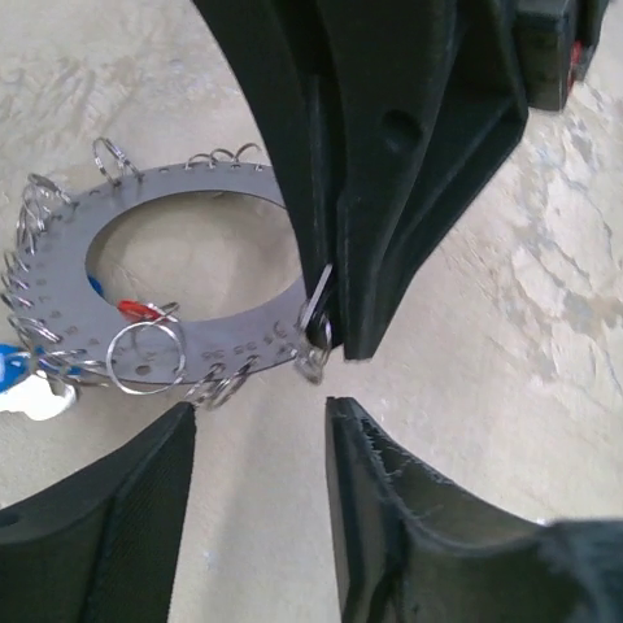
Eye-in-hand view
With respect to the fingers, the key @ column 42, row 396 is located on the left.
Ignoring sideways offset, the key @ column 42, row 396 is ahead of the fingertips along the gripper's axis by 4.1 centimeters.
